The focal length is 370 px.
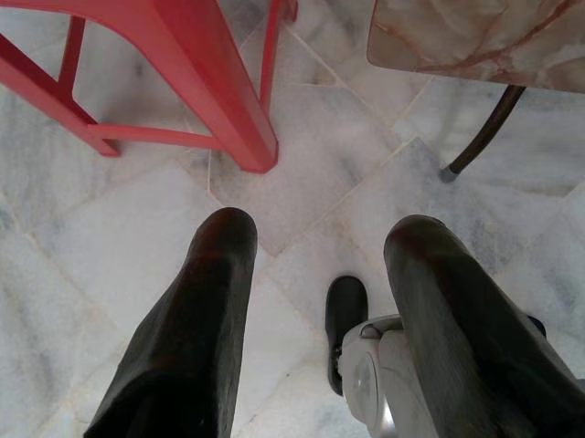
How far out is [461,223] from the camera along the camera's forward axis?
64.9 centimetres

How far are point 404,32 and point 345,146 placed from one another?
32.8 centimetres

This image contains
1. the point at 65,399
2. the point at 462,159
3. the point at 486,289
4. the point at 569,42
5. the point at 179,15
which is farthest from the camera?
the point at 65,399

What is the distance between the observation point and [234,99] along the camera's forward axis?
433 mm

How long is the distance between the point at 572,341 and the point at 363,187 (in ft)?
1.462

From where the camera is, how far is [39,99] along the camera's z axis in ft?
1.603

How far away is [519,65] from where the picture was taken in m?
0.366

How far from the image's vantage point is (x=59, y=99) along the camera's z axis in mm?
515

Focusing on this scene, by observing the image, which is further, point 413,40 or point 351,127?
point 351,127

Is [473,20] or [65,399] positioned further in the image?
[65,399]

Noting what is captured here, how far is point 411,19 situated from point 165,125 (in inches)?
19.72

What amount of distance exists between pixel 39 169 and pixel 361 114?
0.616 m

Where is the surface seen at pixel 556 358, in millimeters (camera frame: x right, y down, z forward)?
(45, 24, 62)

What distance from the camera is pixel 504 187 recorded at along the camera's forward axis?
65.0 cm

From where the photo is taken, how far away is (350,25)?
2.253 ft

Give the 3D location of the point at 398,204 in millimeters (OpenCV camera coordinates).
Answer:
(188, -23, 656)

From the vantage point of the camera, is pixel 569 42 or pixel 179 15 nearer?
pixel 179 15

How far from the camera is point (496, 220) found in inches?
25.47

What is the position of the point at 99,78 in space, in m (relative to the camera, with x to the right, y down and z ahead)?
(-0.374, -0.270, 0.706)

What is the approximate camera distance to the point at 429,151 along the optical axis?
66.1 centimetres

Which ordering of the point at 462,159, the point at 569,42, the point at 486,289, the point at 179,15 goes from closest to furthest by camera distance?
the point at 486,289 → the point at 179,15 → the point at 569,42 → the point at 462,159

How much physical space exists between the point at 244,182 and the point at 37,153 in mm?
405

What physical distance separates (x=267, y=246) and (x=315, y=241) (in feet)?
0.285
